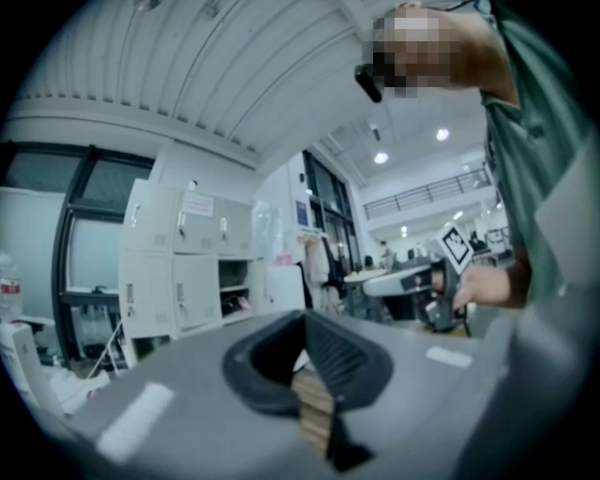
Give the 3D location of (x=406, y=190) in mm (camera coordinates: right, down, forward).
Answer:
(4504, -2128, 5093)

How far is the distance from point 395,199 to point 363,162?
6.921 ft

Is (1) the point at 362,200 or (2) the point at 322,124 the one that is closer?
(2) the point at 322,124

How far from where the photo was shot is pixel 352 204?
562.0 centimetres

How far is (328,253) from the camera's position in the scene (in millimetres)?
2107

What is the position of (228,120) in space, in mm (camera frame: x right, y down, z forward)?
(-833, -1363, 1214)

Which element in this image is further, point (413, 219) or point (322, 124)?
point (413, 219)

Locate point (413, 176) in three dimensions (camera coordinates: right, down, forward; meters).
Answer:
(4.831, -2.737, 4.848)

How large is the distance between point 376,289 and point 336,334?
0.480 feet

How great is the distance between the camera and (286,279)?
4.111ft

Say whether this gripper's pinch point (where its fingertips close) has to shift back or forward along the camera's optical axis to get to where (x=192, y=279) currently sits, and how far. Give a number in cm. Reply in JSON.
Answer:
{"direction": "forward", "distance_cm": 60.7}

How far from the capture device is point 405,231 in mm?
5621

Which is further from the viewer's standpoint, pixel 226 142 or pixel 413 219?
pixel 413 219

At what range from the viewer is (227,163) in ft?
5.08

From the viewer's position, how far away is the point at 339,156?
4643mm

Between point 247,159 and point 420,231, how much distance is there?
700.4 cm

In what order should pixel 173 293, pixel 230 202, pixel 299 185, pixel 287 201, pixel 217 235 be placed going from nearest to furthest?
1. pixel 173 293
2. pixel 217 235
3. pixel 230 202
4. pixel 287 201
5. pixel 299 185

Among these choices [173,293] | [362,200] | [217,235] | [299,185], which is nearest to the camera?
[173,293]

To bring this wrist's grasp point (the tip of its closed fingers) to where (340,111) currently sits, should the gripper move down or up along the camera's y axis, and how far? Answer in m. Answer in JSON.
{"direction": "up", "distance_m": 1.317}

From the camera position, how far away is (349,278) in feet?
5.36

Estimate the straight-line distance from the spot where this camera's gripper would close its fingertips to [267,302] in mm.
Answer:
887

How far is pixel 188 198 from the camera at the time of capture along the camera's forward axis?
782mm

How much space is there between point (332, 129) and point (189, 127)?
1.60 meters

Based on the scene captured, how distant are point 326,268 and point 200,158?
2.13 meters

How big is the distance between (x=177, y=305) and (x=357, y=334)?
96.8cm

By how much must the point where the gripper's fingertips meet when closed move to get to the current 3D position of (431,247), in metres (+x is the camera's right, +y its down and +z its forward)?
(0.202, -0.042, 0.071)

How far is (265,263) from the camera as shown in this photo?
911 mm
